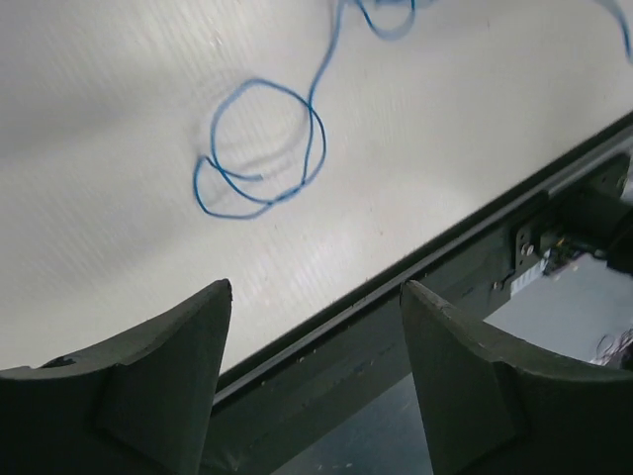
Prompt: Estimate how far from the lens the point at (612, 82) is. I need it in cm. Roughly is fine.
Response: 40

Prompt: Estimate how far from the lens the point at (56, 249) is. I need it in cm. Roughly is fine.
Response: 22

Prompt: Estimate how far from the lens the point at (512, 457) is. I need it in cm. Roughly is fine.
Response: 7

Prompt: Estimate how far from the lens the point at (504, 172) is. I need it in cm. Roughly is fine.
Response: 38

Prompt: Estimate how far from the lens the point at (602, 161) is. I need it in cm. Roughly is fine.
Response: 46

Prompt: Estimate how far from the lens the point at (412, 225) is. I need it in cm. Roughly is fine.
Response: 35

